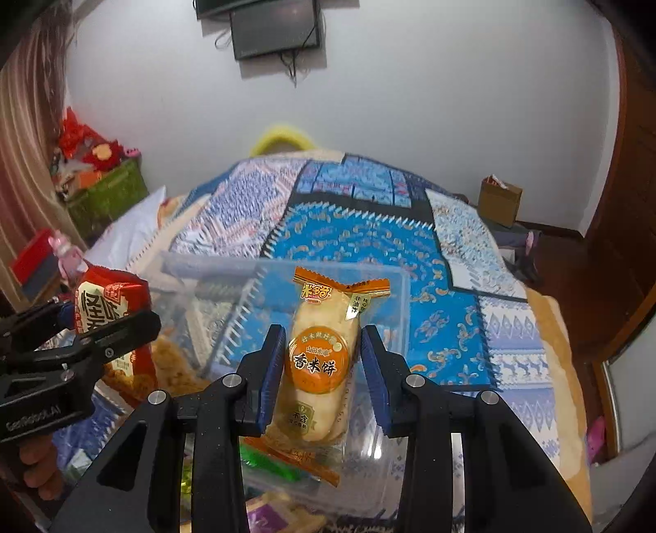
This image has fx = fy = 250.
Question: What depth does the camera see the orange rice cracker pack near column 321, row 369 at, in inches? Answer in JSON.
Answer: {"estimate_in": 4.0}

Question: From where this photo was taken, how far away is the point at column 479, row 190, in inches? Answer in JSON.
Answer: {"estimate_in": 45.5}

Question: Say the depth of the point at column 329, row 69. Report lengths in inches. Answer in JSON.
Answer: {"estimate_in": 33.9}

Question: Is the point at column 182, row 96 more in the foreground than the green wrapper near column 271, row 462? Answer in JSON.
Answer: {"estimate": false}

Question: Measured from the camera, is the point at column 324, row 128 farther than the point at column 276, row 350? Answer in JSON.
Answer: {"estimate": true}

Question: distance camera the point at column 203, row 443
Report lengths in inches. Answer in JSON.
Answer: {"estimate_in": 2.0}

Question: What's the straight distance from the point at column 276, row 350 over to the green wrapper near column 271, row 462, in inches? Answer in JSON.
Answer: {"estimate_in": 3.2}

